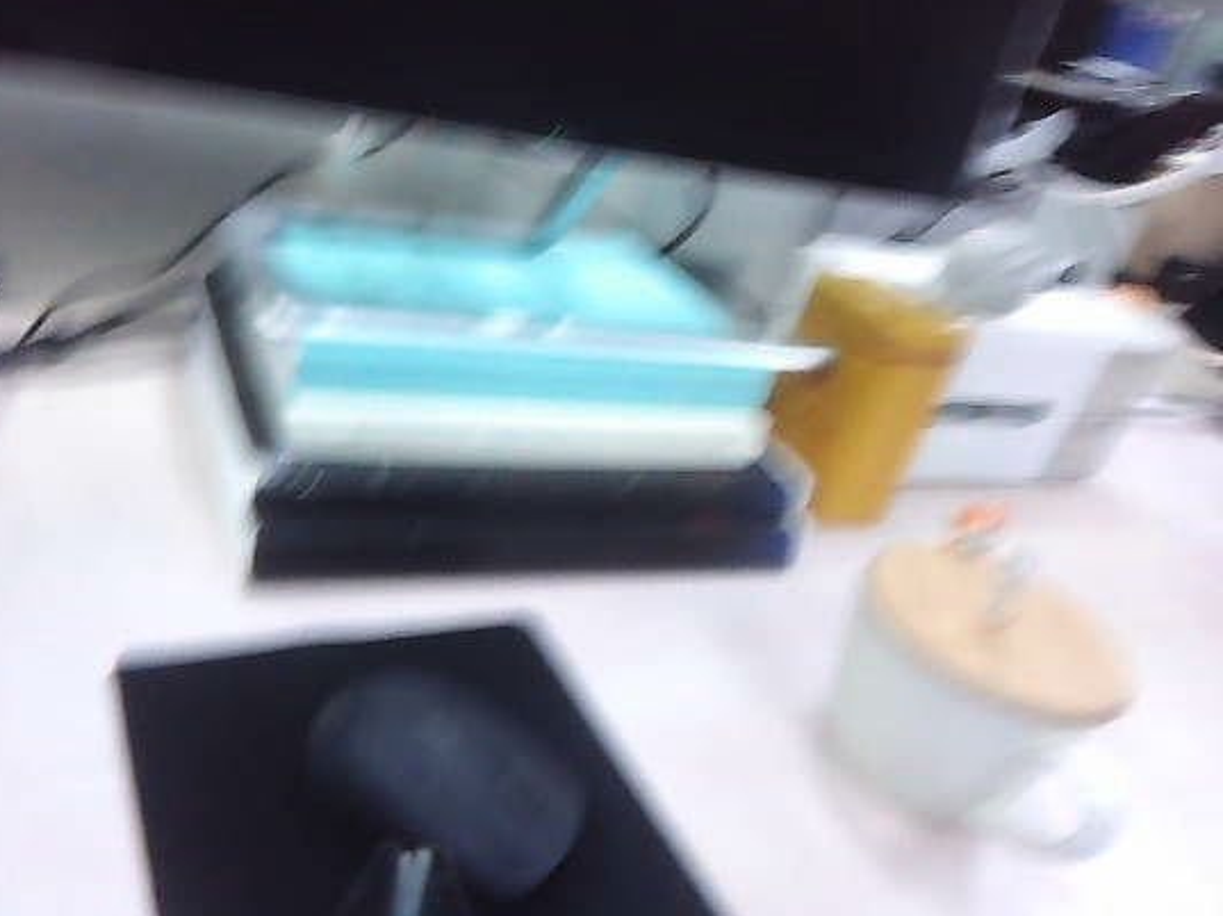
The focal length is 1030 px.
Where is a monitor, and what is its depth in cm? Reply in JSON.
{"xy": [809, 37], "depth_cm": 51.5}
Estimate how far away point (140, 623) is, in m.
0.41
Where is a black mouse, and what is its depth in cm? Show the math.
Pixel: (427, 759)
Edges: (328, 700), (571, 849)
Size in the image = √((571 − 328)² + (849 − 700)²) = 285 px
True size ≈ 9.5 cm
Distance from the camera = focal length × true size ÷ size in the image = 1030 × 9.5 ÷ 285 = 34.3 cm
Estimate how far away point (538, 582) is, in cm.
49.8
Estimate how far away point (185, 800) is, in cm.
34.4
